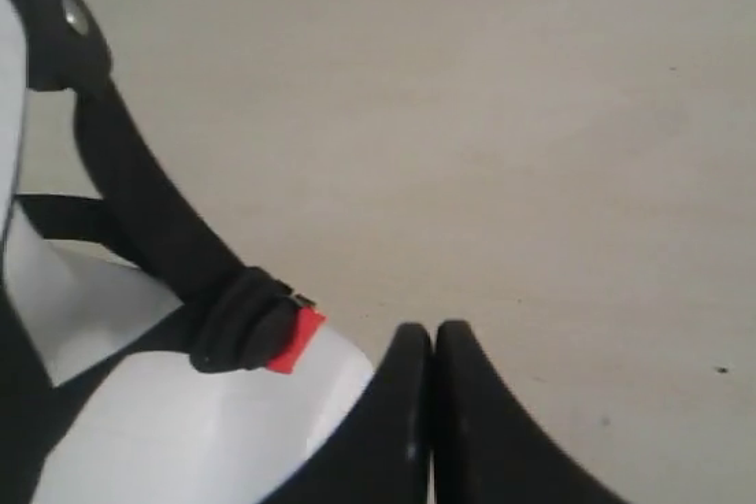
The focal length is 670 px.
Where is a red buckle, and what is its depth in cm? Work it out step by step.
Pixel: (308, 321)
Endpoints: (275, 372), (315, 310)
Span in the image = √((315 - 275)² + (372 - 310)²) = 74 px
Physical span ≈ 2.1 cm
Distance from the camera = focal length · physical span / span in the image = 670 · 2.1 / 74 = 19.0 cm
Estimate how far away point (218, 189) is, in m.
0.43
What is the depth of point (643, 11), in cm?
40.7
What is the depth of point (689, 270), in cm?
33.0
